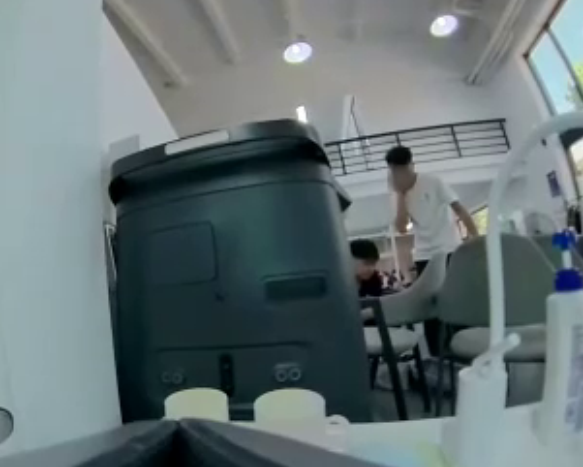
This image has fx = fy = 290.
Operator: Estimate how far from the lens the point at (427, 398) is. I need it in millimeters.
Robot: 1496 mm
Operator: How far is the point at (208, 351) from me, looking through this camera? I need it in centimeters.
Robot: 52.1 cm
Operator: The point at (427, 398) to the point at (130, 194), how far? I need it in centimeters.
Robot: 173.6 cm
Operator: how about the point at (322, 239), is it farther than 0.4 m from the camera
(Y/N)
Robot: Y
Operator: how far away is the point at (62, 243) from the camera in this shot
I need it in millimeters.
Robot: 391 mm
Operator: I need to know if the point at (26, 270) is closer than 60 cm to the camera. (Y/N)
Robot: Y
